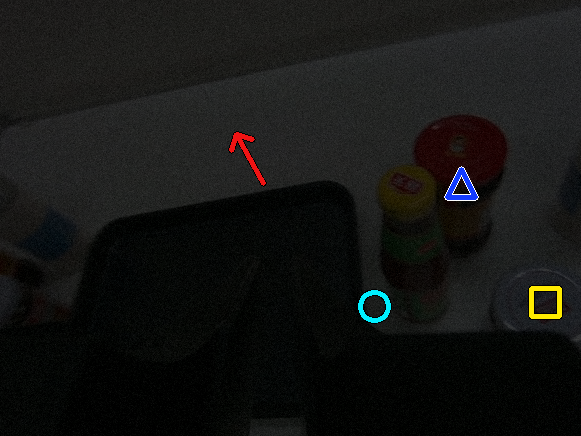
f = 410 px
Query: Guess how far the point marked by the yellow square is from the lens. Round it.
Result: Looks like 27 centimeters.
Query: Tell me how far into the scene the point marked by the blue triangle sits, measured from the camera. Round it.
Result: Depth: 29 centimeters.
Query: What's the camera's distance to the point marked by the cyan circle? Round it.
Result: It's roughly 40 centimeters from the lens.
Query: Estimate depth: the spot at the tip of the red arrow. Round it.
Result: Somewhere near 58 centimeters.
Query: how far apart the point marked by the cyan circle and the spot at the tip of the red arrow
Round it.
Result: roughly 32 centimeters
